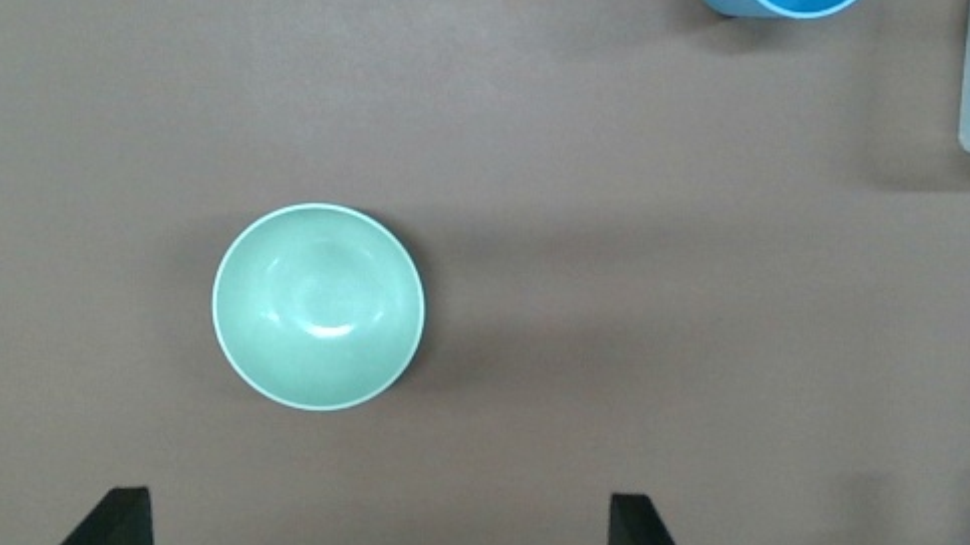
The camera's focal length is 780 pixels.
I need to move sideways to line up with the bowl at <320, 298>, and the move is 69mm left.
The approach-axis offset between the TCP and the bowl at <320, 298> is 382mm.
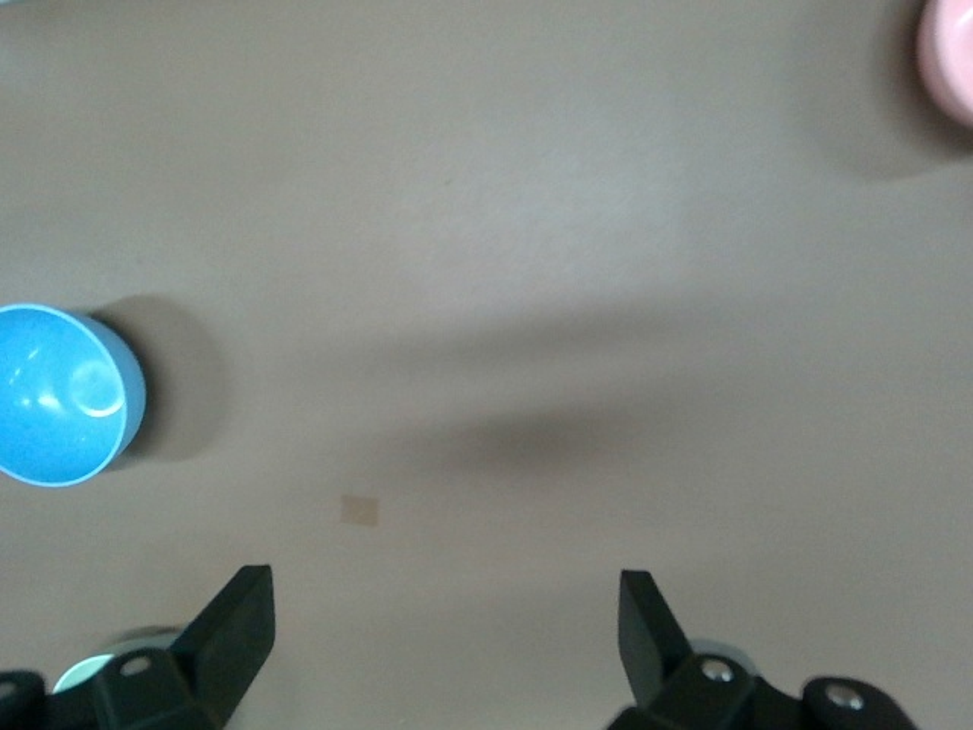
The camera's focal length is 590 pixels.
I need to move sideways to line up with the blue bowl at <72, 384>, and the move is 322mm left.
The approach-axis offset between the TCP and the blue bowl is 310mm.
